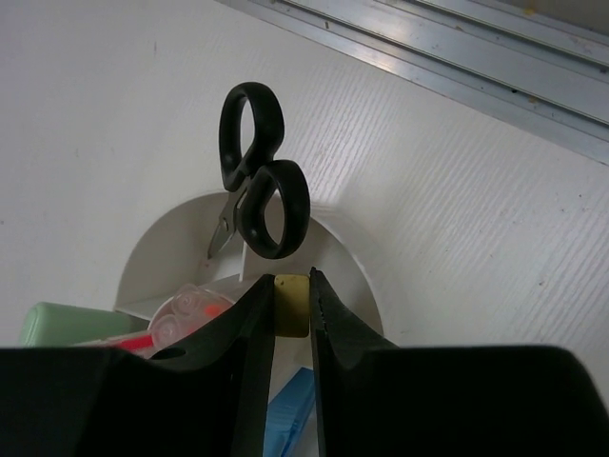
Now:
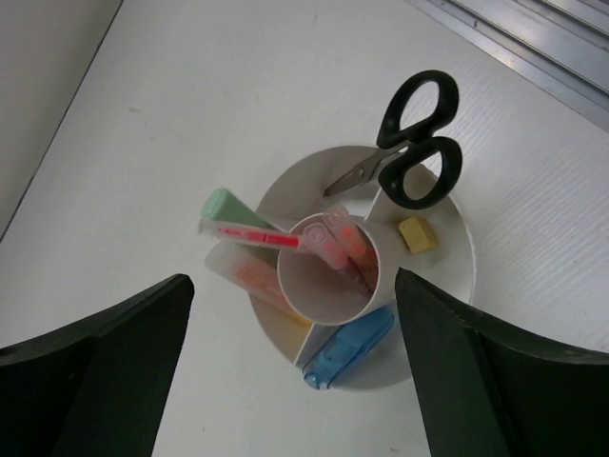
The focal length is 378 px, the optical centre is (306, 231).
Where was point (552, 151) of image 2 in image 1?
[437, 144]
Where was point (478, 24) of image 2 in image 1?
[329, 25]
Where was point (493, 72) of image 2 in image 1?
[356, 72]
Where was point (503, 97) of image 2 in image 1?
[373, 97]
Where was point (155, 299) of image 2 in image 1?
on the gripper
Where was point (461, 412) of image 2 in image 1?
on the gripper
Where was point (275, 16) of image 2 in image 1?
[113, 56]
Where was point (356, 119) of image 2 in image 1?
hidden
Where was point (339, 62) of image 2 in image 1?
[194, 93]
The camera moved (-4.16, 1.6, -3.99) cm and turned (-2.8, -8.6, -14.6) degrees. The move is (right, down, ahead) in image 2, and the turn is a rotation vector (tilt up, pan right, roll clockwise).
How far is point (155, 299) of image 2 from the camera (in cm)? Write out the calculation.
Same point in image 1: it moves with the camera, so can't triangulate
Depth ≈ 11.5 cm
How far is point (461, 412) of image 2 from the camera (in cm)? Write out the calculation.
Same point in image 1: it moves with the camera, so can't triangulate
Depth ≈ 8.7 cm
